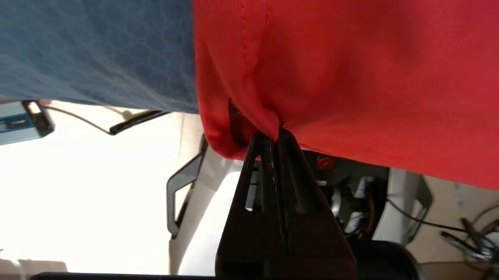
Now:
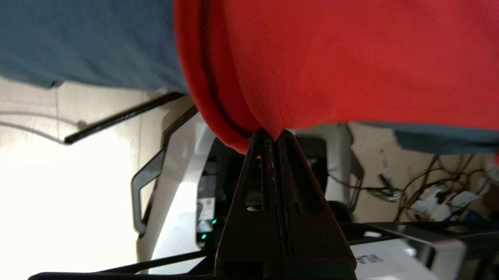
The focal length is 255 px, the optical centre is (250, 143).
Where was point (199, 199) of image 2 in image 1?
hidden
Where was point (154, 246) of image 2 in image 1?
[185, 249]
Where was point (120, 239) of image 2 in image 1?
[157, 228]
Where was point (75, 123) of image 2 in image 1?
[121, 113]
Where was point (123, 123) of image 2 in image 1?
[166, 116]
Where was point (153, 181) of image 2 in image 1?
[188, 185]
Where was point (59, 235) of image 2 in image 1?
[103, 217]
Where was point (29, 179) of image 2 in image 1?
[78, 163]
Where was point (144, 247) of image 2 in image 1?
[176, 249]
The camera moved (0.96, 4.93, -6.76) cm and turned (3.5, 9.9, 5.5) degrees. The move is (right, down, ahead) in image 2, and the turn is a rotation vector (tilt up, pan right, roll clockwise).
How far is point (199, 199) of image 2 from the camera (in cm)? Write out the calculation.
Match in image 1: hidden, so can't triangulate
Depth by eye: about 59.2 cm
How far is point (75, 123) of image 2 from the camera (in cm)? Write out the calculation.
Match in image 1: (121, 113)
Lens distortion: small
With the camera's turn undone = (121, 113) rotated by (-3.5, -9.9, -5.5) degrees = (59, 142)
Parallax in y = 142 - 123 = 19 px
Pixels from centre = 142 - 143 = -1 px
Depth = (focal length * move down - pixels from centre * move ahead) / parallax = (255 * 4.93 - (-1) * (-6.76)) / 19 = (1257.15 - 6.76) / 19 = 1250.39 / 19 = 65.8 cm
